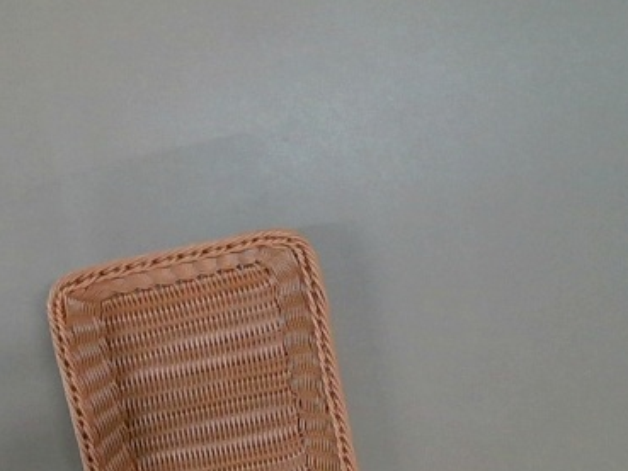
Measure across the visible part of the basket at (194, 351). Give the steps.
True size ≈ 24.4 cm
Edges: (82, 452), (342, 400)
Size in pixels = sqrt((342 - 82)^2 + (452 - 400)^2) = 265 px
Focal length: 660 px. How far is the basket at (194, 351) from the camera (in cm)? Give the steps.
Depth = focal length * true size / size in pixels = 660 * 24.4 / 265 = 60.8 cm
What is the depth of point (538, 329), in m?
0.650
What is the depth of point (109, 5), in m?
0.618
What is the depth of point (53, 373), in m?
0.655
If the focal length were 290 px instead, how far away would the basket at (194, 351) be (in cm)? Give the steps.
Depth = focal length * true size / size in pixels = 290 * 24.4 / 265 = 26.7 cm
